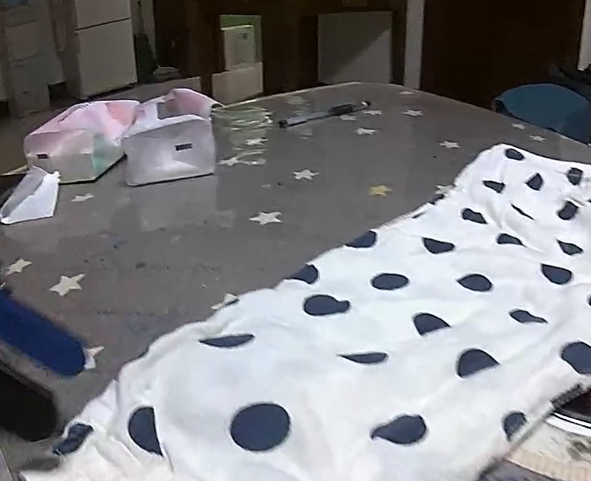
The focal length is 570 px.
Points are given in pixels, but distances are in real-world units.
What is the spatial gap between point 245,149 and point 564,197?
0.335 meters

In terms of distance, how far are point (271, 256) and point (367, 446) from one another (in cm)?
20.8

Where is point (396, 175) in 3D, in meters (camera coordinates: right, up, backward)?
(0.094, 0.063, -0.536)

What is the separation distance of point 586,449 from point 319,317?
14.7 cm

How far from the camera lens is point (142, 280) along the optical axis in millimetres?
384

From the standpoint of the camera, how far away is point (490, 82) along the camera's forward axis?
2.637m

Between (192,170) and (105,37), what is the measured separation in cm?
422.6

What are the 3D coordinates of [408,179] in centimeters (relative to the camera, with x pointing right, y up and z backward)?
(10.4, 5.9, -52.5)

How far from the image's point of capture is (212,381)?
0.740 ft

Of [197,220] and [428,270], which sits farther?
[197,220]

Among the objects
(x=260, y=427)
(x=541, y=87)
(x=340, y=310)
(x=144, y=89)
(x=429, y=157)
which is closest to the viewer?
(x=260, y=427)

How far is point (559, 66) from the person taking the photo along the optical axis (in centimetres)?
171.3

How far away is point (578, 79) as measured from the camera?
1.626 m

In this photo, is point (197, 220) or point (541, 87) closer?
point (197, 220)

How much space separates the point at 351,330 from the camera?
0.914 feet

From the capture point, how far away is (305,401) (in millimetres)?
221

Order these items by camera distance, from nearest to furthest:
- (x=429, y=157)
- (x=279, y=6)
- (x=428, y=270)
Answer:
1. (x=428, y=270)
2. (x=429, y=157)
3. (x=279, y=6)

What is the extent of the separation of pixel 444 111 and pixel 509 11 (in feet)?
6.757

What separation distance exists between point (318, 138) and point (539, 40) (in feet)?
7.120

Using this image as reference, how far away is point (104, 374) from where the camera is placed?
295 millimetres

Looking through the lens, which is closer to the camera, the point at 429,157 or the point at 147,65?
the point at 429,157

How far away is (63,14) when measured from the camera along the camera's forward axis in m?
4.108

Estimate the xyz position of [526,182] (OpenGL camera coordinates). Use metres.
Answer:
(0.206, 0.060, -0.486)
